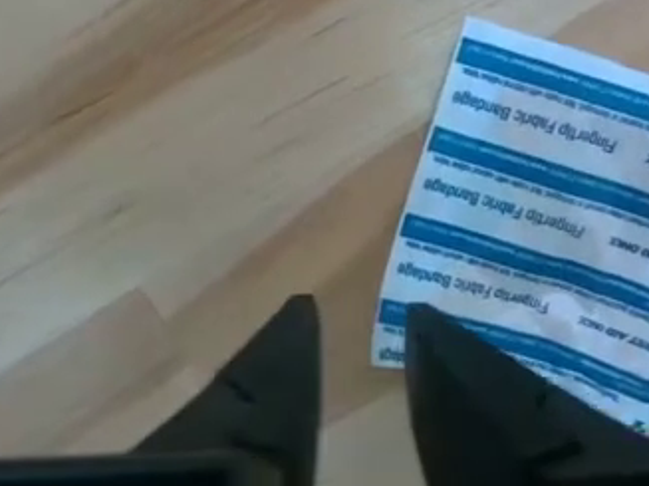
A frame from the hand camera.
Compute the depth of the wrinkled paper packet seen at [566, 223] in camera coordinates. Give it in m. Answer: Approx. 0.116 m
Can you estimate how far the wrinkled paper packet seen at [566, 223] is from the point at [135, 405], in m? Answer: Approx. 0.088 m
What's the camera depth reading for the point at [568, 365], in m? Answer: Approx. 0.123 m
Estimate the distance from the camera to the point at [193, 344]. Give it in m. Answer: Approx. 0.123 m
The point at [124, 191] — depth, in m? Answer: Approx. 0.115 m
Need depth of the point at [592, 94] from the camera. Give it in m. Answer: Approx. 0.110 m
